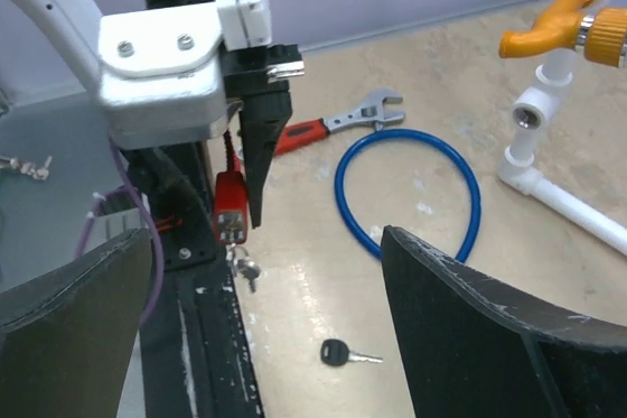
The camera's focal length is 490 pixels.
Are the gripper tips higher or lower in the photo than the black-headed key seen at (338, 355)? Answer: higher
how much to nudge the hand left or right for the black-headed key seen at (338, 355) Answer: right 2.8 in
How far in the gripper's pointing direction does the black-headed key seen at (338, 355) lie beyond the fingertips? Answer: 4.3 in
